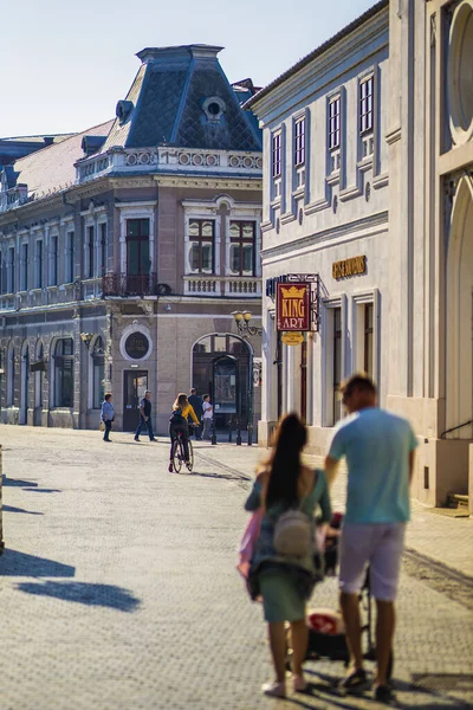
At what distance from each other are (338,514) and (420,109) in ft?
47.1

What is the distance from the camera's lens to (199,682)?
9062 mm

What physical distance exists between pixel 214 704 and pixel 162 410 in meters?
45.2

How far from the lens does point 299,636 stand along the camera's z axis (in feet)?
29.0

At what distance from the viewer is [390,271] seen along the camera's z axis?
80.4 feet

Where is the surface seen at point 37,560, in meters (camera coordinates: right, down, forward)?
(-2.02, 2.08, 15.11)

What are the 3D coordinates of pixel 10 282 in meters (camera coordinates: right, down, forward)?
(-10.29, -3.30, 67.75)

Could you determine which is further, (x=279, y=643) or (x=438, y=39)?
(x=438, y=39)

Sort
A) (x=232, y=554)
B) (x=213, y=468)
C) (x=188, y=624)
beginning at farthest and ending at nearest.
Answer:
(x=213, y=468)
(x=232, y=554)
(x=188, y=624)

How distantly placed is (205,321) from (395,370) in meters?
30.9

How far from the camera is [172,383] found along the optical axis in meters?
53.8

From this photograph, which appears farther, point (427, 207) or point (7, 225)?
point (7, 225)

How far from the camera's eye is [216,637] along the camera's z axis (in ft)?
35.1

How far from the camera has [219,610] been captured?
1201cm

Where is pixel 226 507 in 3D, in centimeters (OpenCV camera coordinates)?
(-15, 223, 2189)

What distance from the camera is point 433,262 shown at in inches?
870

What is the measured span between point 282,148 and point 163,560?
2324cm

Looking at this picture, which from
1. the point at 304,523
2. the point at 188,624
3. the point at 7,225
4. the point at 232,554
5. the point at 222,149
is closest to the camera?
the point at 304,523

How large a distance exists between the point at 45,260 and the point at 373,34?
115ft

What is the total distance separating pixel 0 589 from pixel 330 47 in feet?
70.2

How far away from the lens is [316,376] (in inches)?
1331

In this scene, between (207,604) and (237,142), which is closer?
(207,604)

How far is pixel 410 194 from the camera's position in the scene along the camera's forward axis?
23.2 meters
